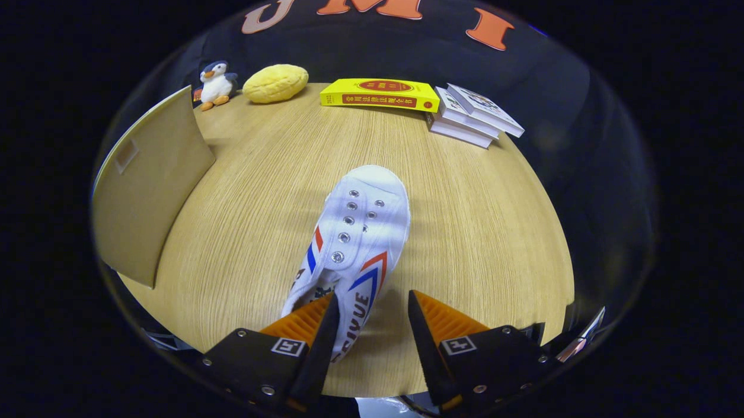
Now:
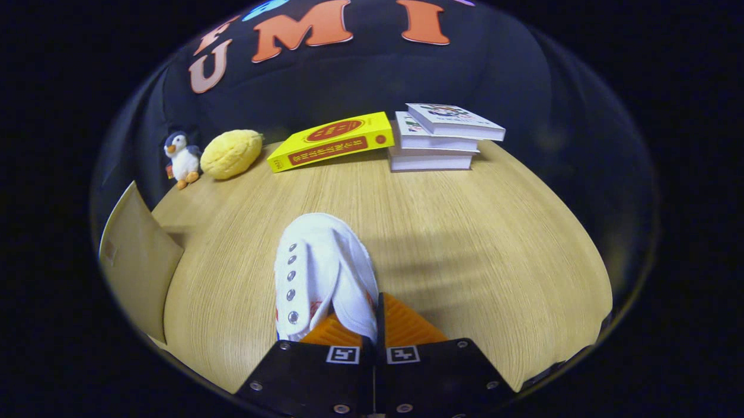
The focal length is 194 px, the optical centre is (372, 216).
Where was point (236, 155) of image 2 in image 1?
[287, 84]
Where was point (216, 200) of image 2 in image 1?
[258, 118]
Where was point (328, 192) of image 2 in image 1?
[378, 131]
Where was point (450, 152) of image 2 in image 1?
[478, 132]
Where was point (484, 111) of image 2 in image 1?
[510, 109]
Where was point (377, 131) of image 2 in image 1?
[427, 98]
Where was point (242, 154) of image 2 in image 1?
[293, 84]
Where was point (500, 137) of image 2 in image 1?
[518, 134]
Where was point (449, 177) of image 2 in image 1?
[471, 149]
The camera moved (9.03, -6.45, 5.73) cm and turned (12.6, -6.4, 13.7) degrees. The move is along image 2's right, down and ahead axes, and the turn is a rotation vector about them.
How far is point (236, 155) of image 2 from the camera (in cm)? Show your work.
Match in image 1: (287, 84)
Lens distortion: too large to triangulate
Estimated depth ≈ 36.1 cm
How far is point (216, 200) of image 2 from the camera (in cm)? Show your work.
Match in image 1: (258, 118)
Lens distortion: too large to triangulate
Estimated depth ≈ 33.4 cm
